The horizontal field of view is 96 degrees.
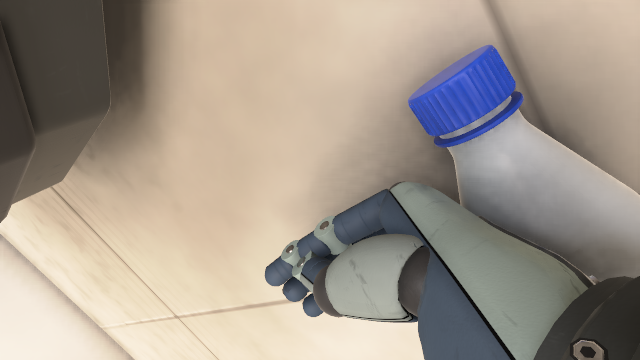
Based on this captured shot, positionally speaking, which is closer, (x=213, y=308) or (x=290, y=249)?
(x=290, y=249)

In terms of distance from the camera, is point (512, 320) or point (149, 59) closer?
point (512, 320)

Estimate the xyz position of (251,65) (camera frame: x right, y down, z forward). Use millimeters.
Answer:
(-38, -64, 162)

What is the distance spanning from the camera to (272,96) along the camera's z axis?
166 millimetres

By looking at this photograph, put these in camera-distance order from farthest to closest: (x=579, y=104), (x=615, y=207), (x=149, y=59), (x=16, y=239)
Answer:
(x=16, y=239)
(x=149, y=59)
(x=579, y=104)
(x=615, y=207)

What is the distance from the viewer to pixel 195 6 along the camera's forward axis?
157 millimetres

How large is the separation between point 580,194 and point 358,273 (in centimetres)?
7.4

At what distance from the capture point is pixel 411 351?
23.4 cm

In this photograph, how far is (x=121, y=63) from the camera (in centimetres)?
20.0

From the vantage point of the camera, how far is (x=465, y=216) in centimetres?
8.4

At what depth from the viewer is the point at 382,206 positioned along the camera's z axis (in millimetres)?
110

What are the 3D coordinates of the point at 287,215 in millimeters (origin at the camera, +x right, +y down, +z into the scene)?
(-24, 26, 211)

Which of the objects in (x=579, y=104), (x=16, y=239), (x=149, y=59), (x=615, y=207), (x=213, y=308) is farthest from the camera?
(x=16, y=239)

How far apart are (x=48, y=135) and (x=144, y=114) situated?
0.070m

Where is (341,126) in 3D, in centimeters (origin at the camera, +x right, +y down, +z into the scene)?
(1.2, -2.9, 15.9)

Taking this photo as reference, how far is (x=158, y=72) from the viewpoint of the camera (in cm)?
19.1

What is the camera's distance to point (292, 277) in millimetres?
150

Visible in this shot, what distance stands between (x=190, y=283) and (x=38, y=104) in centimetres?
25.0

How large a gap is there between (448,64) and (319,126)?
71mm

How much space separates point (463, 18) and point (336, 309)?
0.120m

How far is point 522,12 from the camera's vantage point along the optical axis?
107mm

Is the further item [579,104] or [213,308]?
[213,308]

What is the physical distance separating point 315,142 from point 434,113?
0.083 metres
